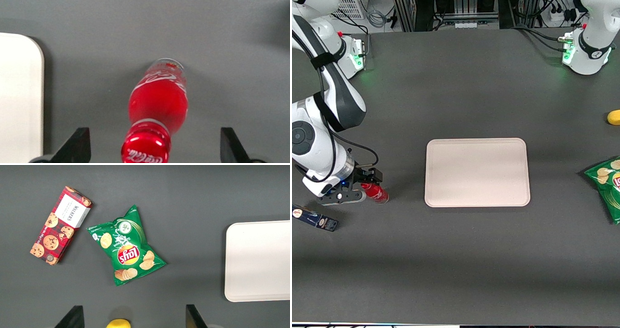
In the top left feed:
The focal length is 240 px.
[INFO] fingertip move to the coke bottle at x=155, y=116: 0 cm right, then 1 cm up, then 1 cm forward
